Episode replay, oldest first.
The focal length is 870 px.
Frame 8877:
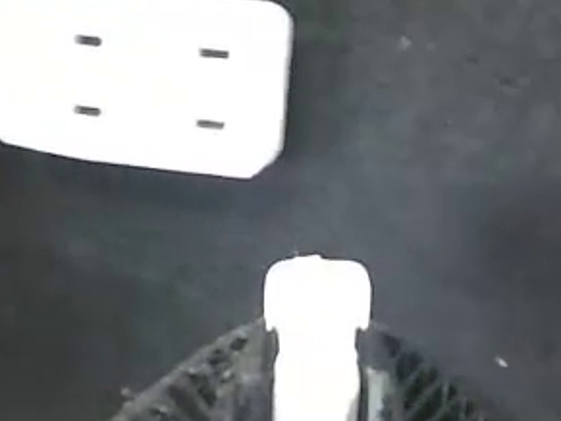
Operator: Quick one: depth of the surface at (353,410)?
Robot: about 12.2 cm
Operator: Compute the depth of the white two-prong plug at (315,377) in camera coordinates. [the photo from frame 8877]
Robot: about 12.2 cm
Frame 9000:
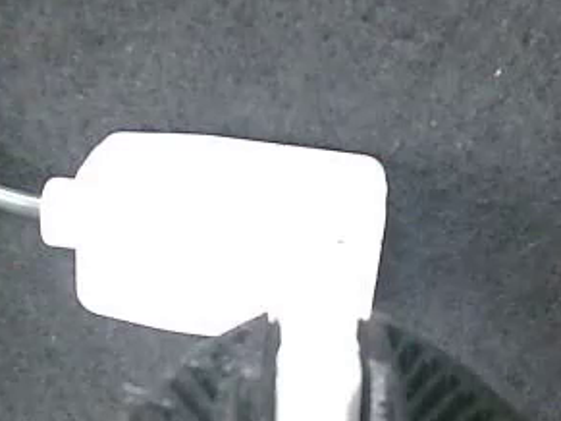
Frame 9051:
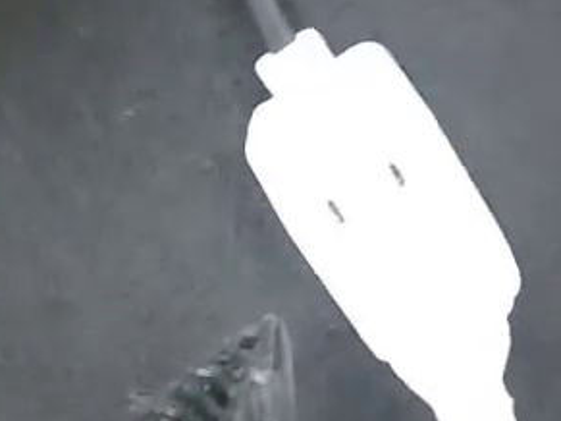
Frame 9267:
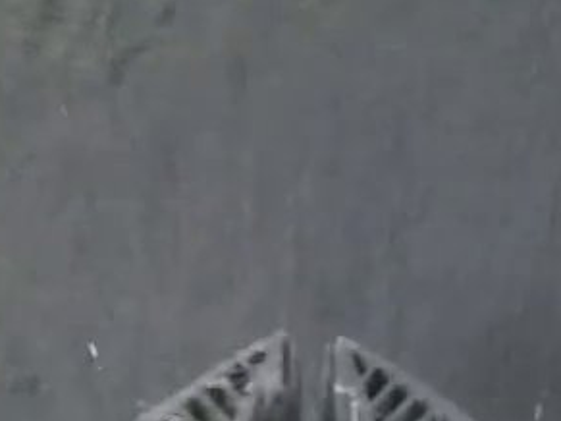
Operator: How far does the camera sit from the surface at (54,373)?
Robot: about 17.6 cm
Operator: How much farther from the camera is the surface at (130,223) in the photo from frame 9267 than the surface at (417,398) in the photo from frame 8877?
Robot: 7.0 cm
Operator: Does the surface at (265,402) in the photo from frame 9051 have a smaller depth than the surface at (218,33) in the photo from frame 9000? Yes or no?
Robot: yes
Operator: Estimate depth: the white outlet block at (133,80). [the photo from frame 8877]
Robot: about 14.9 cm
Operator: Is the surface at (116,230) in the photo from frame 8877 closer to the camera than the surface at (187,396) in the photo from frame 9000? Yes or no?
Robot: no
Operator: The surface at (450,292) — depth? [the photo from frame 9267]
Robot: about 16.9 cm
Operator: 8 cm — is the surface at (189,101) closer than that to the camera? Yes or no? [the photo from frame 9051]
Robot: no
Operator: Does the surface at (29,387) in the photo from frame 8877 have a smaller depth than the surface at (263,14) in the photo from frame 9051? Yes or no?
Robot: no
